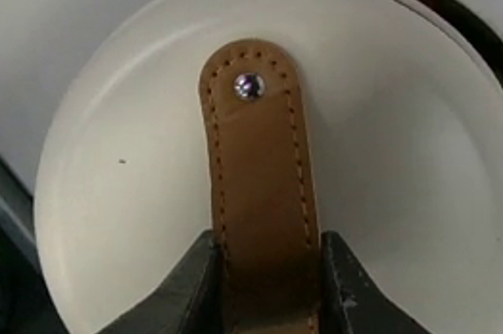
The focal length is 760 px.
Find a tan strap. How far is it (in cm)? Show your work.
Location: (262, 196)
Endpoints: (218, 240), (318, 229)
Size in pixels = √((318 - 218)² + (240 - 229)²) = 101 px
Physical size ≈ 1.9 cm
Distance from the camera = focal length · physical size / size in pixels = 760 · 1.9 / 101 = 14.3 cm
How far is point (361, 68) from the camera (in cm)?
14.5
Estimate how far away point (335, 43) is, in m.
0.144
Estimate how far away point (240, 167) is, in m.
0.142
